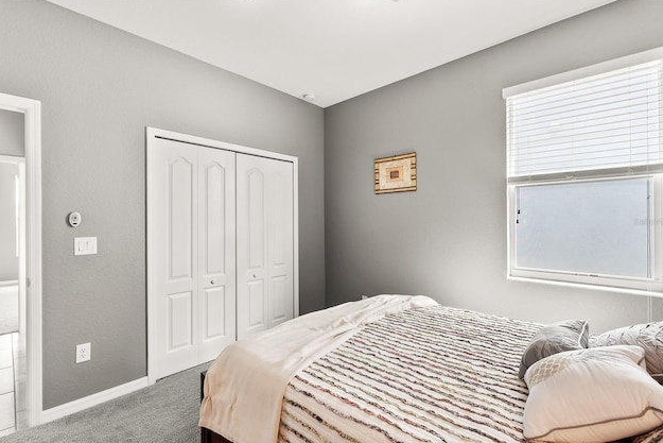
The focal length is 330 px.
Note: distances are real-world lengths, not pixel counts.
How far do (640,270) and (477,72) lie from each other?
1929mm

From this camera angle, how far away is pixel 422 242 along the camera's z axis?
328cm

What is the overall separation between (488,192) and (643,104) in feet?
3.60

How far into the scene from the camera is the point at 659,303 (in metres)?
2.07

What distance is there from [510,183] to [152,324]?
3.14 metres

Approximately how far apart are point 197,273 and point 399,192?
6.99 feet

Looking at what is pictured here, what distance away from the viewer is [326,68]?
316 cm

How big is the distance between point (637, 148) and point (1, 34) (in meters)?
4.12

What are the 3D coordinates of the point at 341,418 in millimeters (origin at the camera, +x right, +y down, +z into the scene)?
(34, 698, 1171)

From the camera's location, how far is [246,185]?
337cm

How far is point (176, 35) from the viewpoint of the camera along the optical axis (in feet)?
8.56

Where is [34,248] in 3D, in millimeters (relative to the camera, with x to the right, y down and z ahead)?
(-1908, 170, 2119)

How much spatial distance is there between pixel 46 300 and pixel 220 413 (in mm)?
1519

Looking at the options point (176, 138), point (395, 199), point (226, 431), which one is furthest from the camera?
point (395, 199)

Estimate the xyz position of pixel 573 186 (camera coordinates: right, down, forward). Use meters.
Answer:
(1.81, -0.26, 2.45)

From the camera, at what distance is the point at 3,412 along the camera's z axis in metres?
2.29

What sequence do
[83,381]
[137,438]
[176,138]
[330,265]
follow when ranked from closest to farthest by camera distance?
[137,438] → [83,381] → [176,138] → [330,265]

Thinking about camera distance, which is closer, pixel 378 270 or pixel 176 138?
pixel 176 138

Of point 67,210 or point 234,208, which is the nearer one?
point 67,210

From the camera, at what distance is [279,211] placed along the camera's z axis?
3.70 meters

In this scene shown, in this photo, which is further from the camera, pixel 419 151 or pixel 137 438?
pixel 419 151

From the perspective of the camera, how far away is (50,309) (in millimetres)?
2193

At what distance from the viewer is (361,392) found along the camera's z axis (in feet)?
4.19
